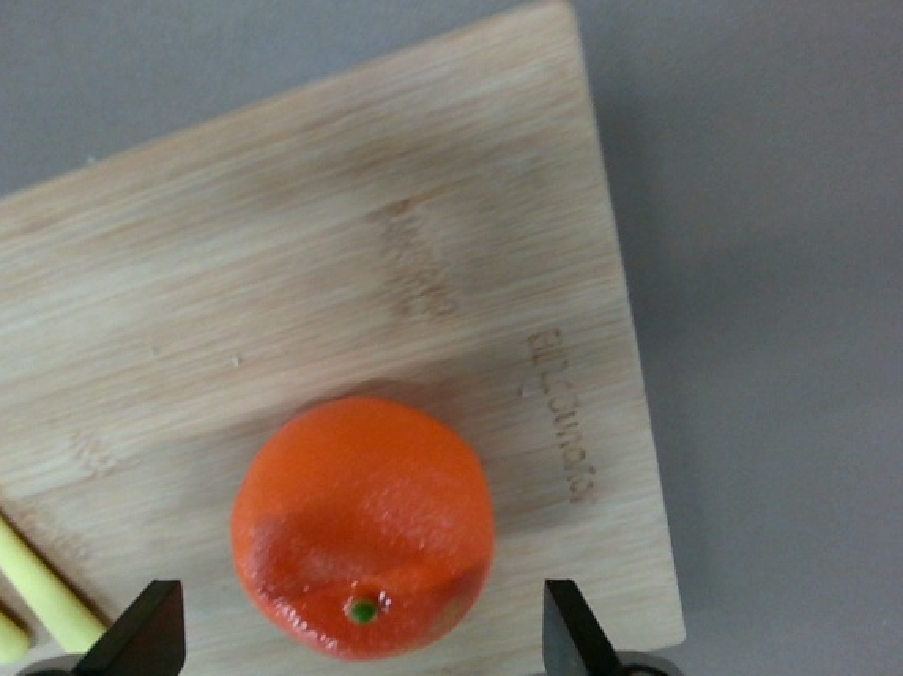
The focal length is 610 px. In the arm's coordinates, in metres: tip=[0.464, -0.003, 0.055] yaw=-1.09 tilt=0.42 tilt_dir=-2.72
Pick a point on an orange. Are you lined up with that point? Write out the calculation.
Orange: at (363, 525)
Spot straight below the gripper: (365, 593)
Offset right in the picture ≈ 0.000 m
Offset up in the picture ≈ 0.025 m
Picture right, in the arm's axes = (cos(yaw), sin(yaw)) = (cos(-1.09), sin(-1.09)) = (0.462, -0.887)
Picture up, in the arm's axes = (-sin(yaw), cos(yaw)) = (0.887, 0.462)
Move = offset right × picture right + offset up × picture up = 0.000 × (0.462, -0.887) + 0.025 × (0.887, 0.462) = (0.022, 0.012) m
New position = tip + move = (0.464, -0.003) + (0.022, 0.012) = (0.486, 0.009) m
Length of the move = √(0.022² + 0.012²) = 0.025 m
Lined up (within 0.02 m)? 0.025 ≥ 0.02, so no
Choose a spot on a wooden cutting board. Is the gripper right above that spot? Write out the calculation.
Wooden cutting board: at (287, 262)
Spot straight below the gripper: (365, 593)
Offset right in the picture ≈ -0.022 m
Offset up in the picture ≈ 0.076 m
Picture right, in the arm's axes = (cos(yaw), sin(yaw)) = (cos(-1.09), sin(-1.09)) = (0.462, -0.887)
Picture up, in the arm's axes = (-sin(yaw), cos(yaw)) = (0.887, 0.462)
Move = offset right × picture right + offset up × picture up = -0.022 × (0.462, -0.887) + 0.076 × (0.887, 0.462) = (0.057, 0.055) m
New position = tip + move = (0.464, -0.003) + (0.057, 0.055) = (0.521, 0.052) m
Length of the move = √(0.057² + 0.055²) = 0.079 m
Lined up (within 0.02 m)? 0.079 ≥ 0.02, so no
